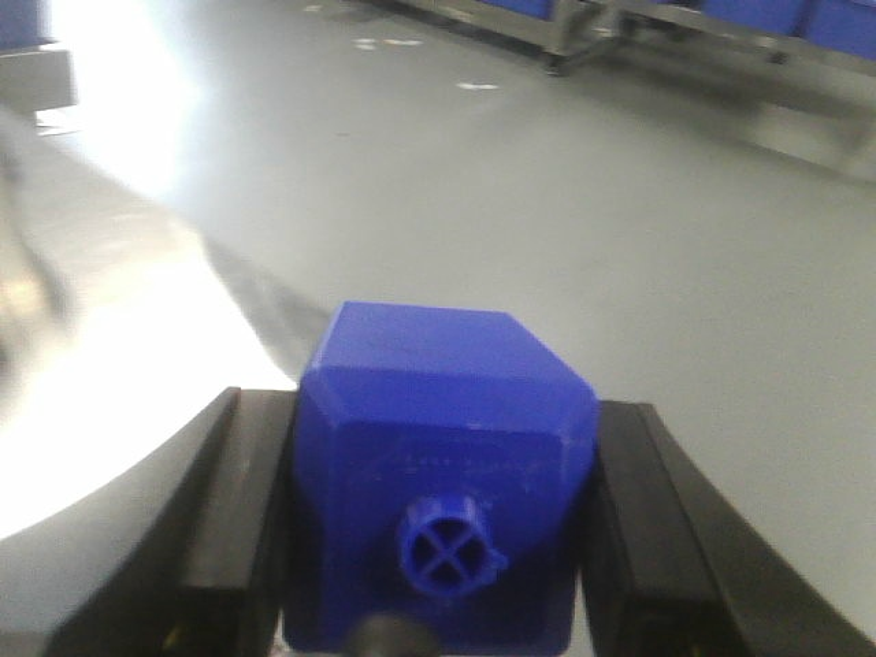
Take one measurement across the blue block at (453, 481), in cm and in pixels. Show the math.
Actual span ≈ 4.0 cm
Edge pixels: (294, 475), (581, 487)
Span in the image = √((581 - 294)² + (487 - 475)²) = 287 px
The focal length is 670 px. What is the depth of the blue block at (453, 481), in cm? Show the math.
Depth = focal length × actual span / span in the image = 670 × 4.0 / 287 = 9.3 cm
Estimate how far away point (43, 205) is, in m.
0.49
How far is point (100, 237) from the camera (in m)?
0.47
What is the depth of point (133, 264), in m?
0.45
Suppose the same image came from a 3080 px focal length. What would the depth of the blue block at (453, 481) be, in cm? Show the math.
Depth = focal length × actual span / span in the image = 3080 × 4.0 / 287 = 42.9 cm
